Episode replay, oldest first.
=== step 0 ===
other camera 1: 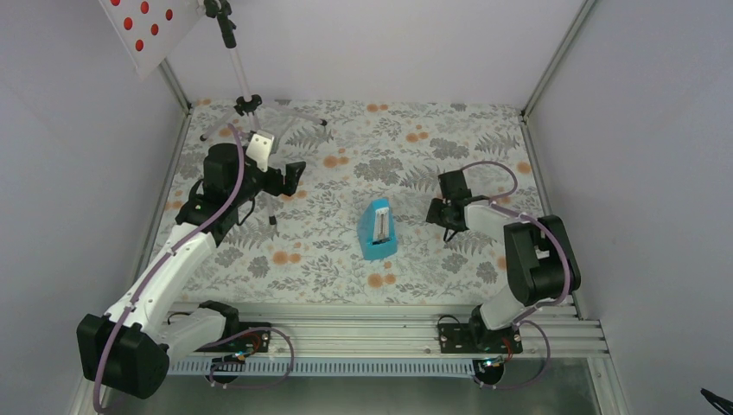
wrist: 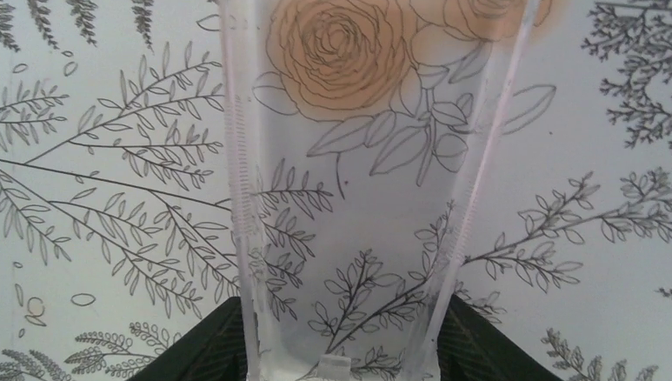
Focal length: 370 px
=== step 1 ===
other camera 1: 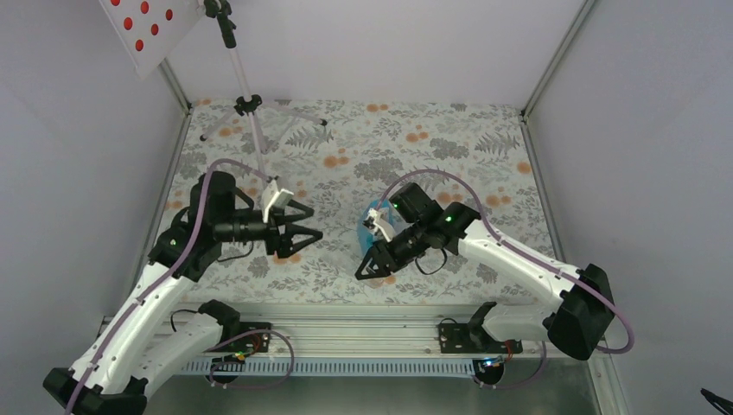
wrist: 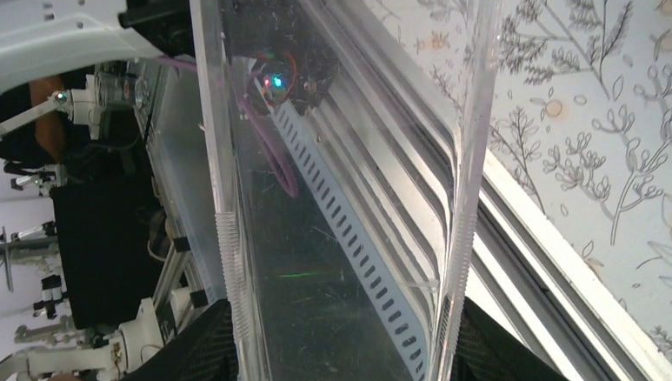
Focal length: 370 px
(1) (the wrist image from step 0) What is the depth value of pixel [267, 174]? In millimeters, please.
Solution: around 102 mm
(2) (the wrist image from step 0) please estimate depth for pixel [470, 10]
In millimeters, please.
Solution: around 93 mm
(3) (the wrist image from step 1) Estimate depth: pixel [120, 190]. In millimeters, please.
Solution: around 1274 mm
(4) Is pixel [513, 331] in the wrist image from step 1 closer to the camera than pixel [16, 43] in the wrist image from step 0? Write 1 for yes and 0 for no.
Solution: 0
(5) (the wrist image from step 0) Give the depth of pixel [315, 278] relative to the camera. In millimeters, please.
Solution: around 101 mm
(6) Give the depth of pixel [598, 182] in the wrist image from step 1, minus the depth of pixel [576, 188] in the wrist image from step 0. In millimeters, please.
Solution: 106 mm
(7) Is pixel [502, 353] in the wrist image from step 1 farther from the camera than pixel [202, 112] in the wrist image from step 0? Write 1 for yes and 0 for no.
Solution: 0
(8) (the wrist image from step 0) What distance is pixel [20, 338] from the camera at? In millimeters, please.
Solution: around 116 mm
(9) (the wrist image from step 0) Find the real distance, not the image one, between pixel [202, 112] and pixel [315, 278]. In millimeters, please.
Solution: around 56 mm
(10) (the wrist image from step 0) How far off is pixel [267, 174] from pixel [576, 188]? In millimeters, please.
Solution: around 79 mm
